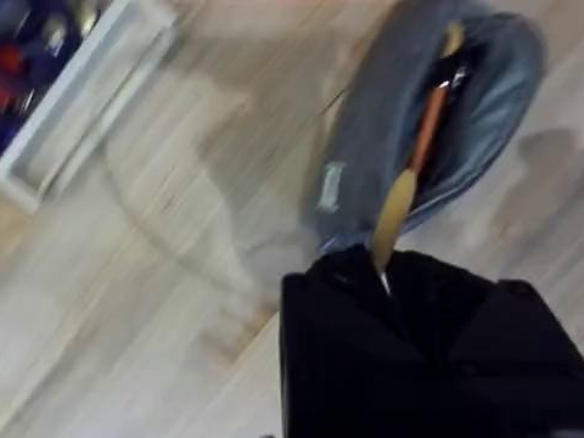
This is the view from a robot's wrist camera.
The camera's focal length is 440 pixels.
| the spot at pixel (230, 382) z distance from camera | 44 centimetres. |
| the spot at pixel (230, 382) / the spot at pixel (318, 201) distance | 21 centimetres. |
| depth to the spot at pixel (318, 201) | 38 centimetres. |
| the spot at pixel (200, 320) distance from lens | 43 centimetres. |
